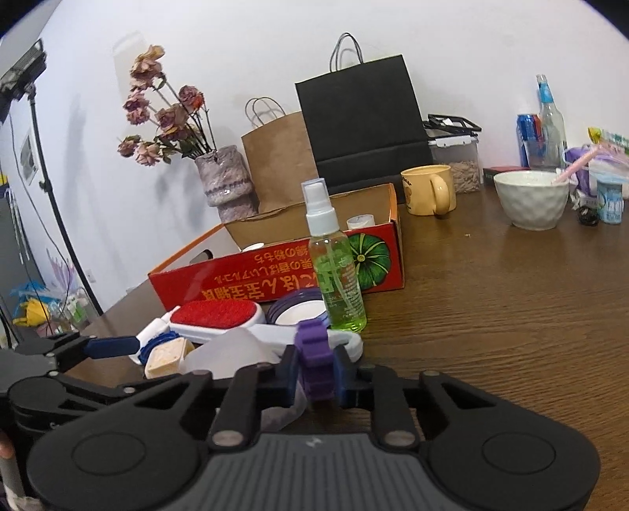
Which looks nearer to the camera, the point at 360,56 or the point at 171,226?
the point at 360,56

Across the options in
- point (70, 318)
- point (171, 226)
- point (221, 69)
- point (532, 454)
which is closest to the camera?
point (532, 454)

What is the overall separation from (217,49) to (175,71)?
6.96 inches

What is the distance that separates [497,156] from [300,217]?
1.699ft

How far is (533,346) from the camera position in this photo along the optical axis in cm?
16.4

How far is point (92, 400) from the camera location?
122mm

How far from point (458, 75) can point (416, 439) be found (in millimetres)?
762

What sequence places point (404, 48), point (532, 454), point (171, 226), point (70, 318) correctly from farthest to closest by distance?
point (70, 318), point (171, 226), point (404, 48), point (532, 454)

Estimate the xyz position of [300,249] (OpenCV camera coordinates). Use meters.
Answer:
(-0.016, -0.034, 0.293)

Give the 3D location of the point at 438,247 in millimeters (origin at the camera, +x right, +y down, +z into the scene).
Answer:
(158, -47, 355)

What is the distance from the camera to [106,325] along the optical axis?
1.497ft

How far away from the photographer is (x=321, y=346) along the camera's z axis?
138 millimetres

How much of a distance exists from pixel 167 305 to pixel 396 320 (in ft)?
1.02

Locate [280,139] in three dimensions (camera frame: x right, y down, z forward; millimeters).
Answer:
(-90, -360, 669)

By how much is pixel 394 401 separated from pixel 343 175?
61.1 cm

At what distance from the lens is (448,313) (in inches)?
9.16

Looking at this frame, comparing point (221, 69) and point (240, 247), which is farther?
point (221, 69)

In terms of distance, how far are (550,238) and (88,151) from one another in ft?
5.31

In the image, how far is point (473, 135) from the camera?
1.593 ft

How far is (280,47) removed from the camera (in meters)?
0.59

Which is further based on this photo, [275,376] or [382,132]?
[382,132]

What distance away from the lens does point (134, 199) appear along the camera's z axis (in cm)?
99.1

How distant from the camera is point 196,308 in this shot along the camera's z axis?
0.32m
